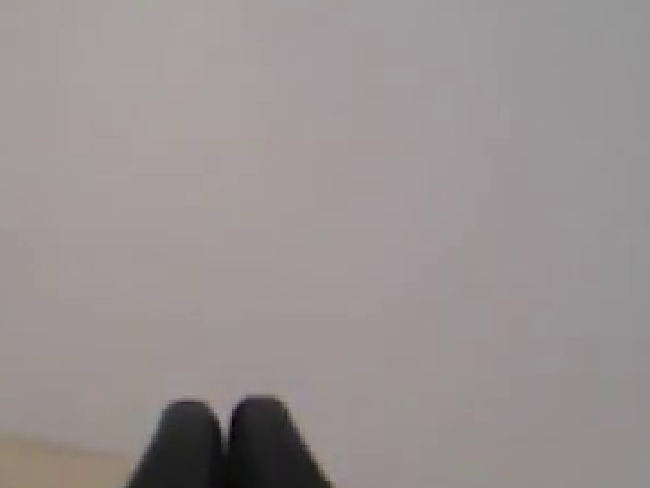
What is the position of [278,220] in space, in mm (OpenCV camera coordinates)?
(-26, -13, 629)

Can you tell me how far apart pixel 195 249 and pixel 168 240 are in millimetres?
17

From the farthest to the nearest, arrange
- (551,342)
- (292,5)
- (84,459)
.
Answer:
(84,459)
(551,342)
(292,5)

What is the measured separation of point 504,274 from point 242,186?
0.156 m

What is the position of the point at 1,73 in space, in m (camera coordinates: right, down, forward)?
(-0.176, -0.093, 0.590)

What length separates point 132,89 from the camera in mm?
593

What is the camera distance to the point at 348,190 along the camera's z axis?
2.032ft

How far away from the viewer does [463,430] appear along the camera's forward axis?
27.43 inches

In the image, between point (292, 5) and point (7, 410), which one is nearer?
point (292, 5)

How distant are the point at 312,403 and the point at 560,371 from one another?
0.487 feet

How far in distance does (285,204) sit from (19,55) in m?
0.168

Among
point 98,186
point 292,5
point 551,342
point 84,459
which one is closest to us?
point 292,5

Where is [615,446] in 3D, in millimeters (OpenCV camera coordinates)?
(174, 121, 699)

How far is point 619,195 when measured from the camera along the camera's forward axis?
617 mm

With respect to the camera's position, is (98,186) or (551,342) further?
(551,342)

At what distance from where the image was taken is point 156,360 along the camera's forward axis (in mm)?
679

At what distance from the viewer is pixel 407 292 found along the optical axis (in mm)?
649

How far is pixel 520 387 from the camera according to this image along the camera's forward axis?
68.0 centimetres

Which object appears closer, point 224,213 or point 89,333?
point 224,213

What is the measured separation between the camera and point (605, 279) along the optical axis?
64.2cm

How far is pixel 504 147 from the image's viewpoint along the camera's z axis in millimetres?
605

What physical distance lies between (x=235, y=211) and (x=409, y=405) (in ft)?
0.544

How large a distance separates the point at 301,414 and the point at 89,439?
13.8cm
